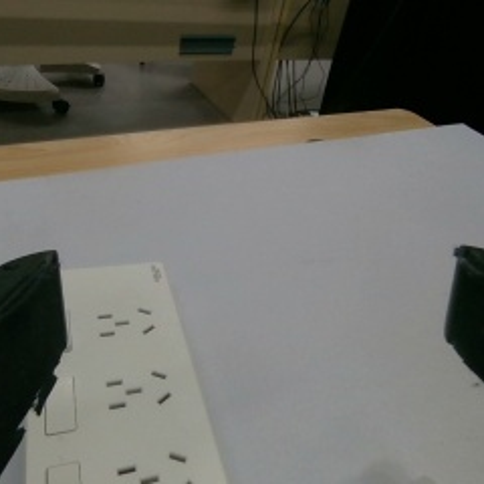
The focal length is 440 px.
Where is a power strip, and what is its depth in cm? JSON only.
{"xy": [122, 430], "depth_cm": 20.4}
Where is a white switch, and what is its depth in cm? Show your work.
Pixel: (63, 398)
Endpoints: (60, 378), (60, 432)
Apparent size = 432 − 378 = 54 px
Real size ≈ 2.6 cm
Depth = focal length × real size ÷ apparent size = 440 × 2.6 ÷ 54 = 21.2 cm
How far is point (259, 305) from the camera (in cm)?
31.2
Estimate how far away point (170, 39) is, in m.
1.456
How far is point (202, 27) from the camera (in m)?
1.477
